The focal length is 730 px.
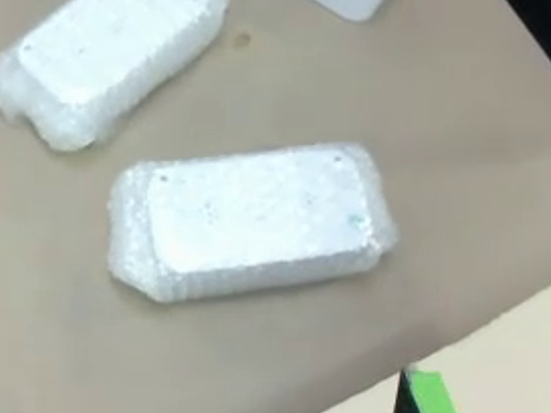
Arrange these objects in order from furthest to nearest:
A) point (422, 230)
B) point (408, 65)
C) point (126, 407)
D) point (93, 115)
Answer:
point (408, 65) → point (422, 230) → point (93, 115) → point (126, 407)

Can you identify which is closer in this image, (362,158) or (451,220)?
(362,158)

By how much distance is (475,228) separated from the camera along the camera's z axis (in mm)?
522

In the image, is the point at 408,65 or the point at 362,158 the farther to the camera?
the point at 408,65

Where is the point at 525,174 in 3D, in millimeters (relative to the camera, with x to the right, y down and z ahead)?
(195, -23, 547)

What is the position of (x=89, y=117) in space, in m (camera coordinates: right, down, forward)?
(-0.119, -0.057, 0.461)

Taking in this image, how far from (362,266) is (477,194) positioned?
12.7 centimetres

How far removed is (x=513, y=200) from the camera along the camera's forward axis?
0.54m

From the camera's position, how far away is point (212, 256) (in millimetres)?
426

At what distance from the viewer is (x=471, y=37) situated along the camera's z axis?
590mm

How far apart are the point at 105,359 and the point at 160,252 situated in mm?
82

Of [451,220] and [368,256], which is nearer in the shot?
[368,256]

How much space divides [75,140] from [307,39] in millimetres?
204

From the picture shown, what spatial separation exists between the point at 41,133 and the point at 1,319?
4.95 inches

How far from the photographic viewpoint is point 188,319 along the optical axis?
463 millimetres

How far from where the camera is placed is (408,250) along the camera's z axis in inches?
19.92

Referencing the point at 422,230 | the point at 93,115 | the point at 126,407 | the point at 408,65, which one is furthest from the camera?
the point at 408,65

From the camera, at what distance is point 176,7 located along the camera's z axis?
0.49 metres

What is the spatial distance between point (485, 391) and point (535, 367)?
33 mm

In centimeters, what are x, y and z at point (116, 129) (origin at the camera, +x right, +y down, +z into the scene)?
(-11.1, -5.4, 50.5)

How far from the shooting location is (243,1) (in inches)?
22.33

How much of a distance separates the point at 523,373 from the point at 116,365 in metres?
0.24

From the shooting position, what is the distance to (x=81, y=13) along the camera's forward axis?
0.48 metres
